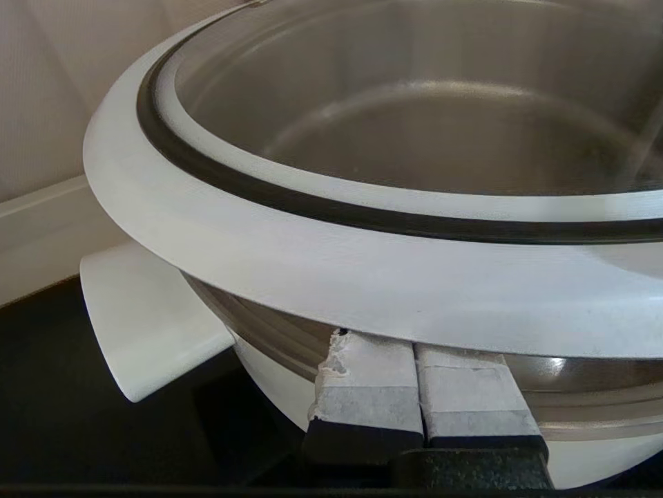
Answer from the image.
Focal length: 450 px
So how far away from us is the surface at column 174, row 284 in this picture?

188 mm

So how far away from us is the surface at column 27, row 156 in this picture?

334 mm

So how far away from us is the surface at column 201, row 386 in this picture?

256 mm

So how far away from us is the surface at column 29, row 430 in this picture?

250 mm

